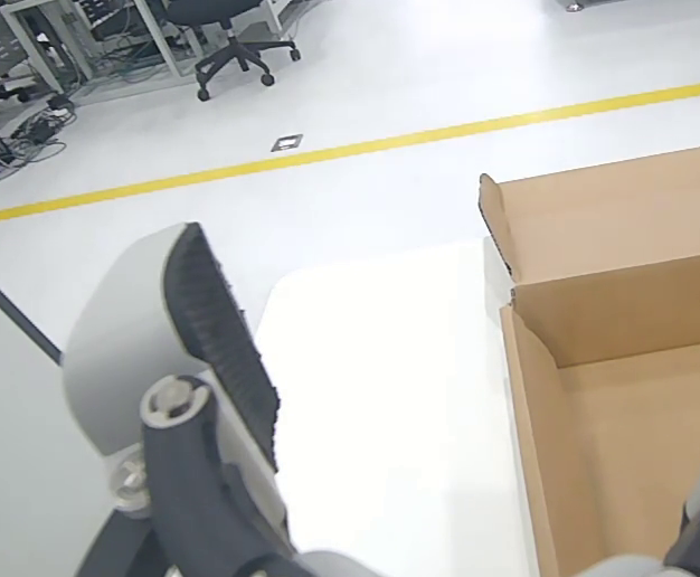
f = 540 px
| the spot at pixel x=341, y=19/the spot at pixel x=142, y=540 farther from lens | the spot at pixel x=341, y=19 |
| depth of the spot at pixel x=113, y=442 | 0.1m |
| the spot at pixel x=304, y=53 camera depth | 3.2m |
